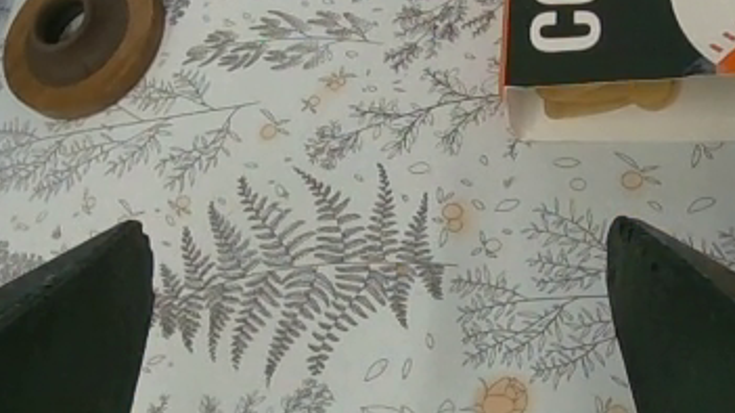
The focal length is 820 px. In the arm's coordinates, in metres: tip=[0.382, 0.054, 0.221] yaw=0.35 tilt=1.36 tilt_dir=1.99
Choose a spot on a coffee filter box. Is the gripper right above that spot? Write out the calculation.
Coffee filter box: at (692, 3)
Going straight down, the gripper lands at: (545, 411)
Gap right in the image: about 0.078 m
Gap up in the image: about 0.135 m
Image right, in the arm's axes = (cos(yaw), sin(yaw)) = (cos(0.35), sin(0.35)) = (0.939, 0.343)
Image up, in the arm's axes = (-sin(yaw), cos(yaw)) = (-0.343, 0.939)
Move = gap right * image right + gap up * image up = 0.078 * (0.939, 0.343) + 0.135 * (-0.343, 0.939) = (0.027, 0.154) m
Target = tip + move = (0.382, 0.054) + (0.027, 0.154) = (0.409, 0.208) m
Distance to move = sqrt(0.027^2 + 0.154^2) = 0.156 m
Lined up (within 0.02 m)? 0.156 >= 0.02, so no
